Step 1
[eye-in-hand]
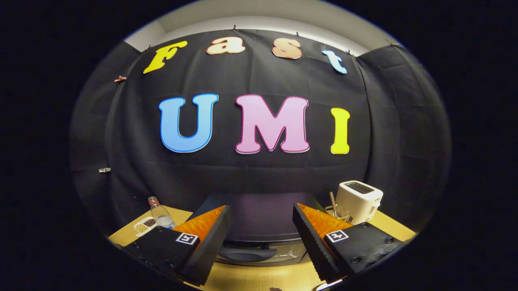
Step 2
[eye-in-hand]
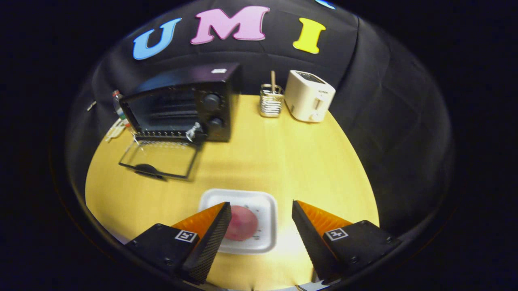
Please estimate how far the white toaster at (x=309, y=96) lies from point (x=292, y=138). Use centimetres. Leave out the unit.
17.9

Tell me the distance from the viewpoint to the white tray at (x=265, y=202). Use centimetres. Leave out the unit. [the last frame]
26.7

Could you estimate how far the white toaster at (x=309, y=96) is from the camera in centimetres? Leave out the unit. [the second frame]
39.8

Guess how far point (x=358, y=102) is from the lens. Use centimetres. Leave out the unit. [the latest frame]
59.1

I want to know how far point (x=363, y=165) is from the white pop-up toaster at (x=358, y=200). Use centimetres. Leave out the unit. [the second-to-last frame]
47.0

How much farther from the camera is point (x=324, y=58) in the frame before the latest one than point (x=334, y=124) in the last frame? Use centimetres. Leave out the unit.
10.7

